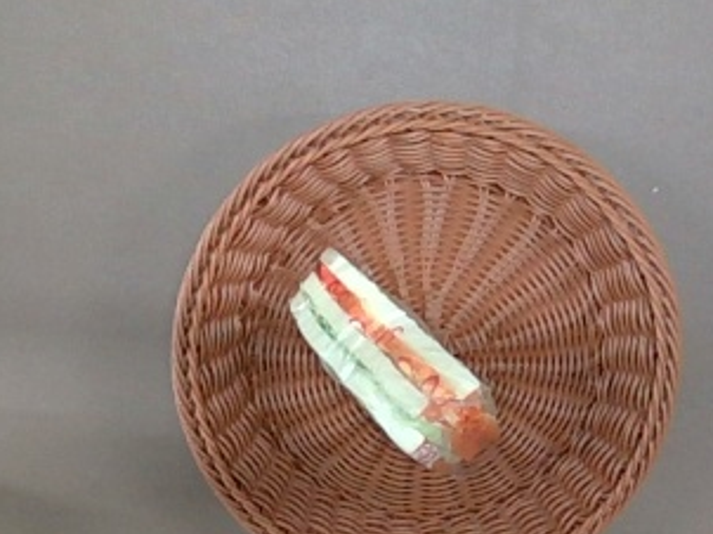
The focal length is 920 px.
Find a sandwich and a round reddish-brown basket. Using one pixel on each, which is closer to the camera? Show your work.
Sandwich: at (395, 362), depth ~ 48.4 cm
Round reddish-brown basket: at (553, 261), depth ~ 55.7 cm
Depths: 48.4 < 55.7
Closer: sandwich
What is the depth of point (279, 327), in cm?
57.1
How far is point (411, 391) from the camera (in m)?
0.470
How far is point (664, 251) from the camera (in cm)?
56.5
